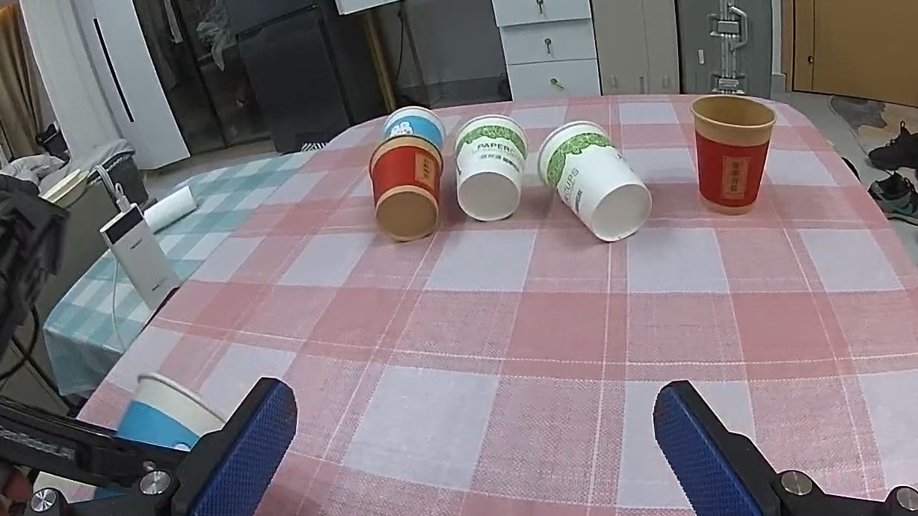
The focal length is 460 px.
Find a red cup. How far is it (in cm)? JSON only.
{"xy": [406, 164], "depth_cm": 39.5}
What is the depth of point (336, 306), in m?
0.348
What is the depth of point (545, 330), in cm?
28.3
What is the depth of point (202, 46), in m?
2.219
